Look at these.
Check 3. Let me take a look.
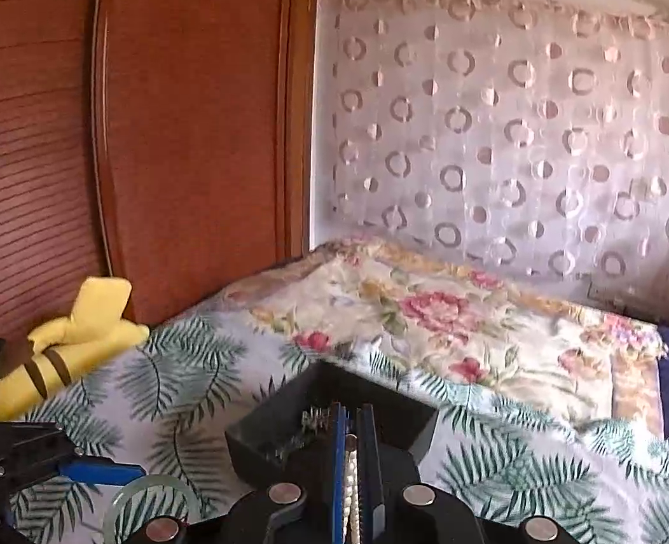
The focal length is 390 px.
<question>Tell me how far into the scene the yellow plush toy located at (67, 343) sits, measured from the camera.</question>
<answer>23.9 inches</answer>
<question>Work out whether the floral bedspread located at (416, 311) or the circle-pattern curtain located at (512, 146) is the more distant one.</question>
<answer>the circle-pattern curtain</answer>
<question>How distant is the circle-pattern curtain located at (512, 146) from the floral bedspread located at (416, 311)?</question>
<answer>47.0 inches</answer>
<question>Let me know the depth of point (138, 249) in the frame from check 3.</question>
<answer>38.1 inches</answer>
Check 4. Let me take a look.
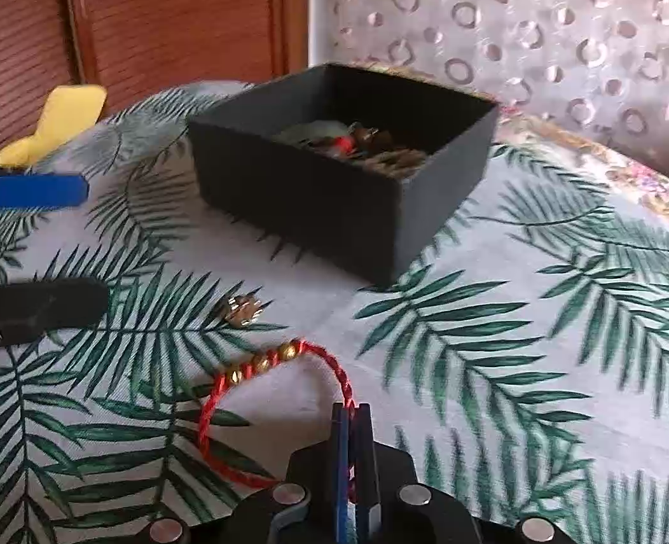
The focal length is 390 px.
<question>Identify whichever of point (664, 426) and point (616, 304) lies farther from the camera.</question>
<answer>point (616, 304)</answer>
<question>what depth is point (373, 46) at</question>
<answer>76.5 inches</answer>
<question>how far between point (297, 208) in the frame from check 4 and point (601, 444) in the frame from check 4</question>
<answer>6.4 inches</answer>
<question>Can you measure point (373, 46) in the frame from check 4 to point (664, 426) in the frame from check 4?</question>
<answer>89.4 inches</answer>
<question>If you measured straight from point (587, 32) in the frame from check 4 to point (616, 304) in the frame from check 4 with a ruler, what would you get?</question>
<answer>75.3 inches</answer>
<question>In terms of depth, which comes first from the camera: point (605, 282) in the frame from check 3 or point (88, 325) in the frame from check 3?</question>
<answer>point (88, 325) in the frame from check 3</answer>
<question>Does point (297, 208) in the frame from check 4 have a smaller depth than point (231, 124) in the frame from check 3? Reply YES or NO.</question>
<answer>YES</answer>
